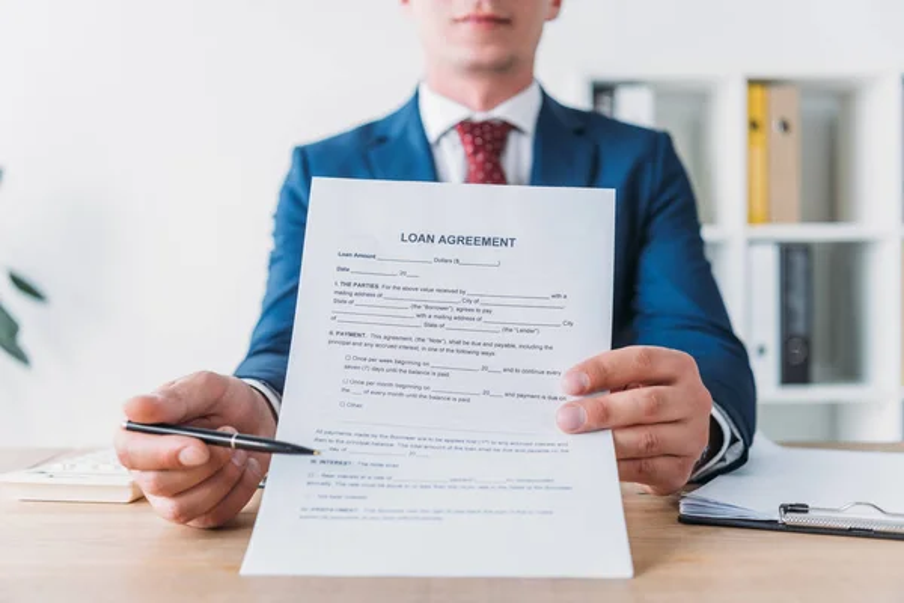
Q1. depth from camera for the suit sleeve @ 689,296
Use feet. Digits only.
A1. 5.5

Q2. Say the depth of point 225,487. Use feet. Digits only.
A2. 4.1

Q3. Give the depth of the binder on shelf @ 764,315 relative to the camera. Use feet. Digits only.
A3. 8.7

